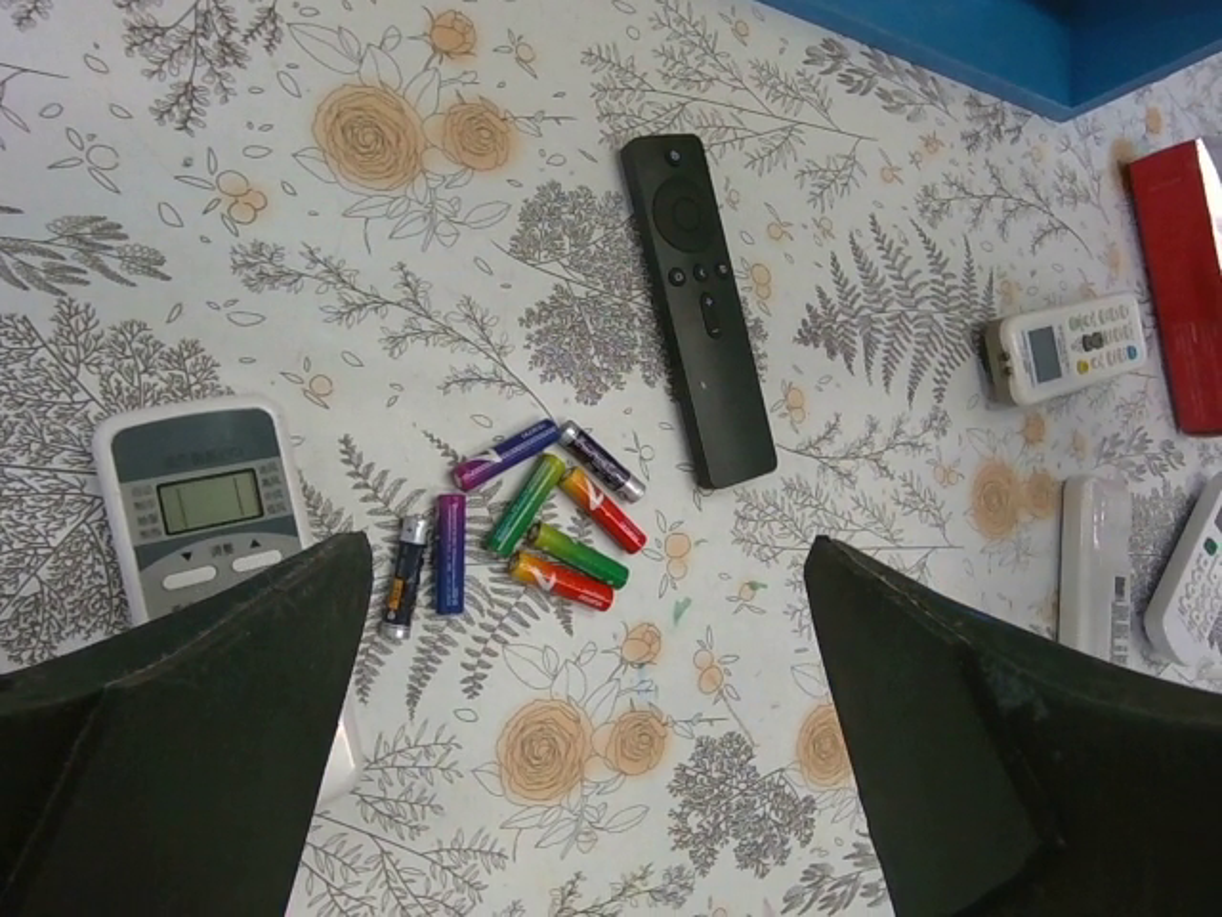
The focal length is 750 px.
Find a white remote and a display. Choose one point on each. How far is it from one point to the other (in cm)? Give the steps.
White remote: at (1045, 354), depth ~ 40.7 cm
Display: at (197, 505), depth ~ 22.4 cm
Gap across the image ~ 37.3 cm
Depth gap = 40.7 - 22.4 = 18.3 cm
Straight-line distance = sqrt(gap across the image**2 + depth gap**2) = sqrt(37.3**2 + 18.3**2) = 41.5 cm
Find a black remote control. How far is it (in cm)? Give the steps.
Position in the image: (669, 176)
Edges: (658, 135), (740, 481)
Span in the image = sqrt((740 - 658)**2 + (481 - 135)**2) = 356 px
Physical span ~ 14.9 cm
Depth = focal length * physical span / span in the image = 750 * 14.9 / 356 = 31.4 cm
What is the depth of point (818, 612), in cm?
14.5
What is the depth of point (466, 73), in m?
0.287
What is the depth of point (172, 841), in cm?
8.2
